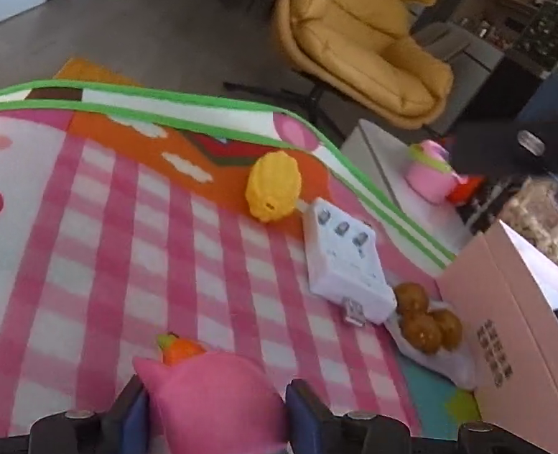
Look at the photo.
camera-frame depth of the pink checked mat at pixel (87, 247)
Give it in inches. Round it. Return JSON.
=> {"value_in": 8}
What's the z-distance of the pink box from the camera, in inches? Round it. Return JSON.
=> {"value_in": 11}
